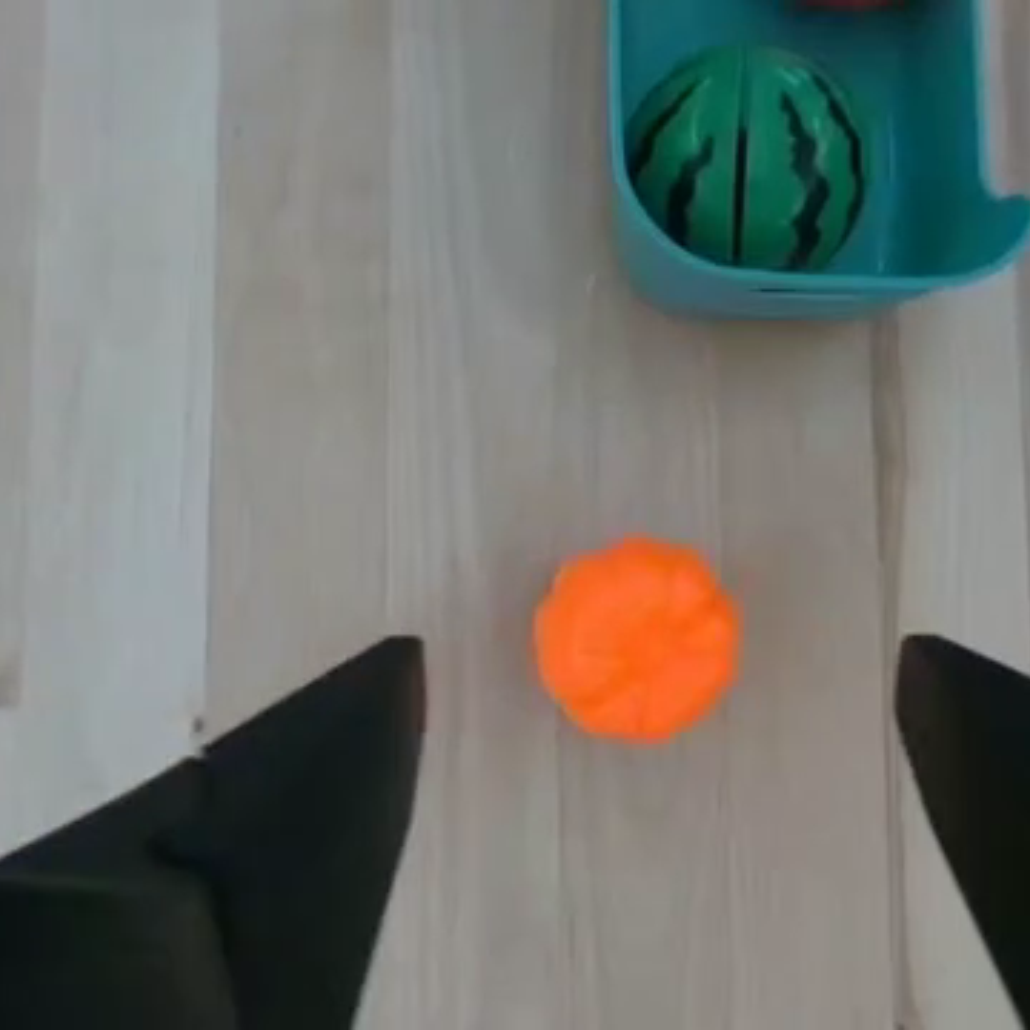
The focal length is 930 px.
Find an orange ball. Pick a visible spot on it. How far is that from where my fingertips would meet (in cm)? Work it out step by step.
Where the fingertips would meet: pixel (671, 685), depth ≈ 11.0 cm
Orange ball: pixel (636, 636), depth ≈ 22.1 cm
Forward = object depth - fingertip depth = 22.1 - 11.0 = 11.1 cm
Right of the fingertips ≈ 0.2 cm
Down from the fingertips ≈ 0.8 cm
Straight-line distance = sqrt(forward^2 + right^2 + down^2) = sqrt(11.1^2 + 0.2^2 + 0.8^2) = 11.1 cm
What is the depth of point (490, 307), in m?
0.26
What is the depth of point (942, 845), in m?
0.10
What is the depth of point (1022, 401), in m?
0.28
